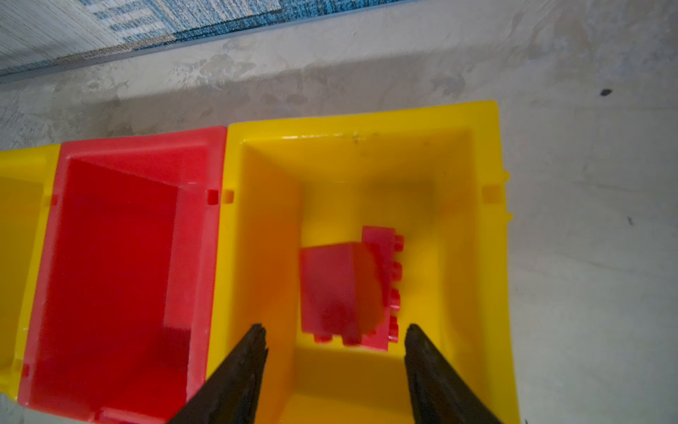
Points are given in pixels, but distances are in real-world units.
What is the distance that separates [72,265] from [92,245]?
1.4 cm

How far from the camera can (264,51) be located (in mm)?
216

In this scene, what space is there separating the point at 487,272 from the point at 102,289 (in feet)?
0.739

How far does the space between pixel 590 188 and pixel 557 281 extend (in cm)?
5.7

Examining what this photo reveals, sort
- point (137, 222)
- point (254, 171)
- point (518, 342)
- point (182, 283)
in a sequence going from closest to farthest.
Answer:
point (254, 171)
point (518, 342)
point (137, 222)
point (182, 283)

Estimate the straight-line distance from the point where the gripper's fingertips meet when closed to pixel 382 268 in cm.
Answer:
5.2

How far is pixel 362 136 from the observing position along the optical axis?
10.2 centimetres

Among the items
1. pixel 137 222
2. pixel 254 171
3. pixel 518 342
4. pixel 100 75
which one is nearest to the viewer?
pixel 254 171

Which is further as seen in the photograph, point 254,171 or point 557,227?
point 557,227

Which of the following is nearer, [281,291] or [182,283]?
[281,291]

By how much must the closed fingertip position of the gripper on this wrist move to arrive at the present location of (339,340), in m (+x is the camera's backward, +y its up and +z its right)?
(-0.067, -0.033, 0.004)

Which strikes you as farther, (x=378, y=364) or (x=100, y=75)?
(x=100, y=75)

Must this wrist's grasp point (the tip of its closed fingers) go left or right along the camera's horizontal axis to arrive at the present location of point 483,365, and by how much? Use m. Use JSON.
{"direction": "right", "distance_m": 0.053}

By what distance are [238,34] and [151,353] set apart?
0.271 metres

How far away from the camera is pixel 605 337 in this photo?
5.31 inches

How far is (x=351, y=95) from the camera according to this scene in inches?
7.47

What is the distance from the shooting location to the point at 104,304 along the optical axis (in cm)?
16.1

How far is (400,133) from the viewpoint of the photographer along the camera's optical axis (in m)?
0.099

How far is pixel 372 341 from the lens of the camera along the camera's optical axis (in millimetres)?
130

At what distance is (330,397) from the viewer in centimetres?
15.7

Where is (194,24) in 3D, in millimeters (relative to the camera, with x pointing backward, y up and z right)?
(-249, 181, -147)

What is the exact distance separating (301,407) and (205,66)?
27.9 centimetres

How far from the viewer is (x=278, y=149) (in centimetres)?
12.0

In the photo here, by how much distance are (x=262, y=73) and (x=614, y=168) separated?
0.260 m

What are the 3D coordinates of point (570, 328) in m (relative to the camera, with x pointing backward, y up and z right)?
(-0.139, -0.065, 0.137)

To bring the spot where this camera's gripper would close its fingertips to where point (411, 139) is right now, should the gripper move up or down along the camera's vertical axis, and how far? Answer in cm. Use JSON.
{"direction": "up", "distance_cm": 7.8}

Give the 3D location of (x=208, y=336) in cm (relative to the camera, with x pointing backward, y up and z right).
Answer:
(-10.6, -5.3, -5.6)
